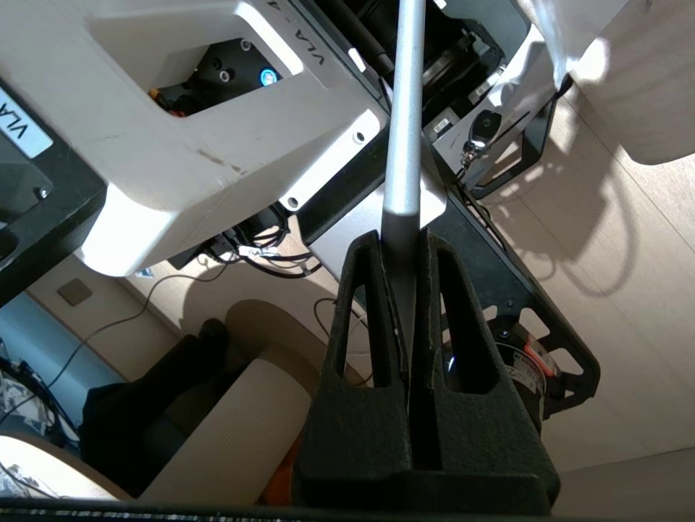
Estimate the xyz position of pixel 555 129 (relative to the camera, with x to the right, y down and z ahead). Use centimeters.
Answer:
(41.0, -26.0, 91.2)

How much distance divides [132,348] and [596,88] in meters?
1.626

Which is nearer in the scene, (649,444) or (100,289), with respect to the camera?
(649,444)

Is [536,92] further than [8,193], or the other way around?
[536,92]

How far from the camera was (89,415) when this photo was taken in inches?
52.84

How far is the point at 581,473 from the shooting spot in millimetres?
1319

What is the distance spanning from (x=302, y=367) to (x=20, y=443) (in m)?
0.778

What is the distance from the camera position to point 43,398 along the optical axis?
1.439 metres

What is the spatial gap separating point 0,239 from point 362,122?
267 mm

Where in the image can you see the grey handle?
(405, 109)

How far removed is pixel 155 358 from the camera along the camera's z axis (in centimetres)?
159.5

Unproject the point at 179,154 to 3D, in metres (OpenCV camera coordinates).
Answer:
(-0.079, -0.051, 0.224)

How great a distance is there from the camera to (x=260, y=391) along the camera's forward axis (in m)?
1.402

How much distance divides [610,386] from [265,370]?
38.04 inches

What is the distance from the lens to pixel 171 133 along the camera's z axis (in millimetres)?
227

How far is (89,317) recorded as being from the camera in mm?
1551

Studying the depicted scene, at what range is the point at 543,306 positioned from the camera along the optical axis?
1.266 feet

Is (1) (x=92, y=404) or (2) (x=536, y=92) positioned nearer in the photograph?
(2) (x=536, y=92)
